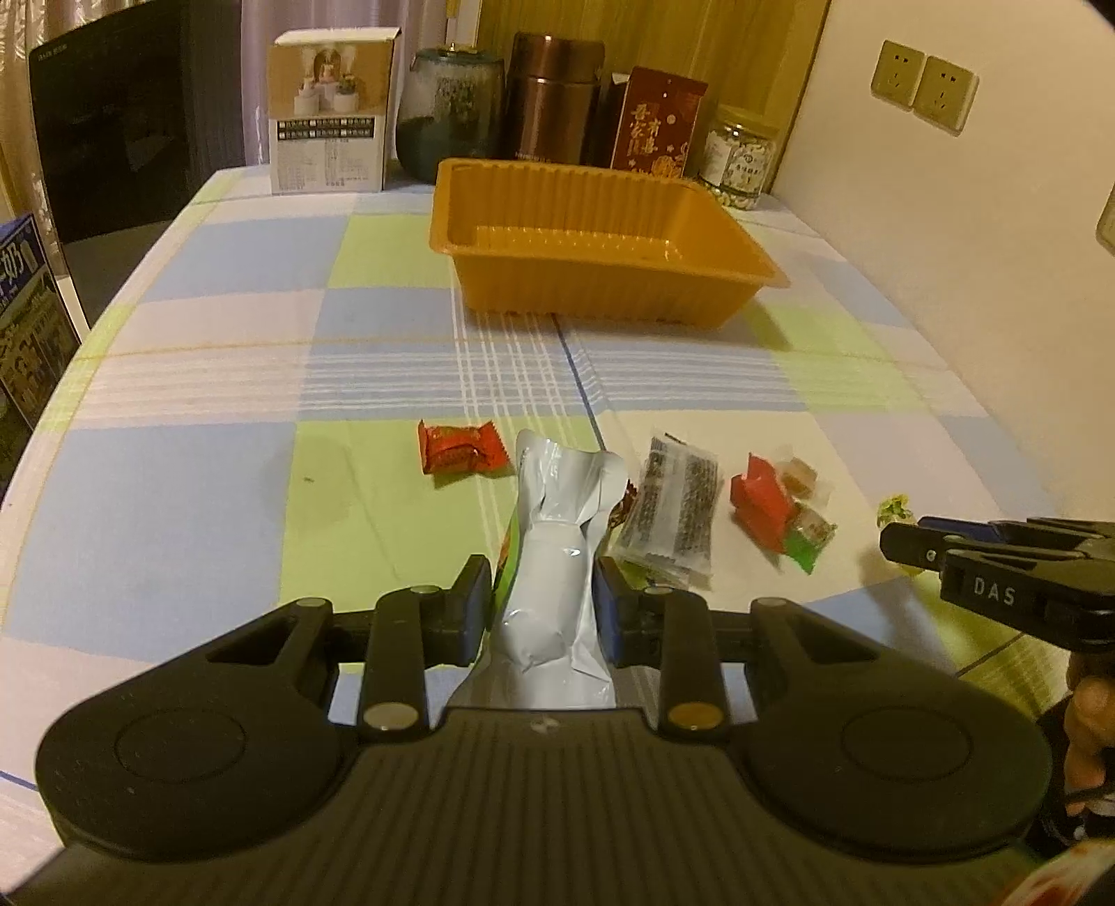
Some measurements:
> Suppose a depth sensor read the silver-white snack pouch seen at column 558, row 551 as exactly as far away as the red candy seen at column 460, row 450, and the reading for the red candy seen at column 460, row 450 was accurate. Was the reading for the silver-white snack pouch seen at column 558, row 551 too low or too high?
too high
> After spinning the image a full circle, would the white box seen at column 332, row 112 lie left or right of centre?
left
